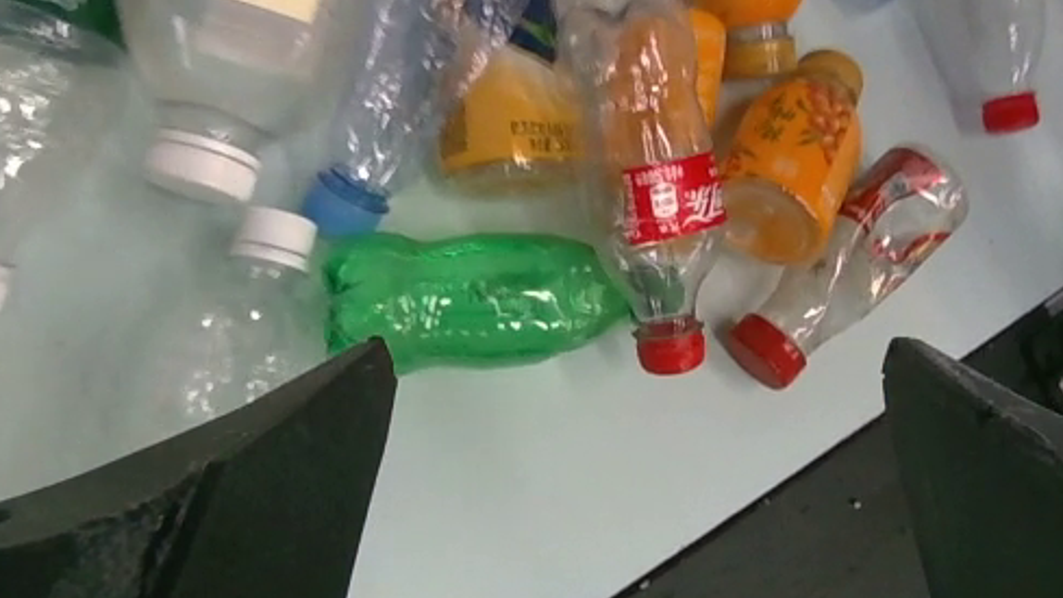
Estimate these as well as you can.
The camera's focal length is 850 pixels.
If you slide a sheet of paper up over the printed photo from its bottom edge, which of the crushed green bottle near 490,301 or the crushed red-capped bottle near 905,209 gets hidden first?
the crushed green bottle

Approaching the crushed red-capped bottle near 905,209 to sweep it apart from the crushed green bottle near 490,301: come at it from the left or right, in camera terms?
left

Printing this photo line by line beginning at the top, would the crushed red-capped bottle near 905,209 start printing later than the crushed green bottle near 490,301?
no

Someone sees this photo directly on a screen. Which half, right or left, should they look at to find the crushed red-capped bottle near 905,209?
right

